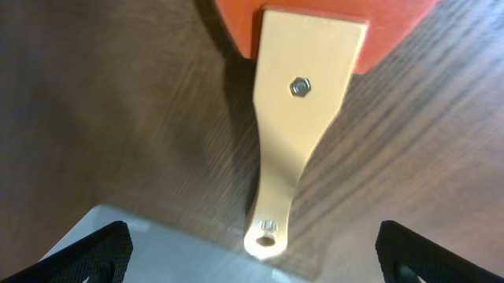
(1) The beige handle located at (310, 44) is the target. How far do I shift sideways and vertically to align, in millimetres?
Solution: Right 20 millimetres; up 65 millimetres.
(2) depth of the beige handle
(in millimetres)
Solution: 83 millimetres.
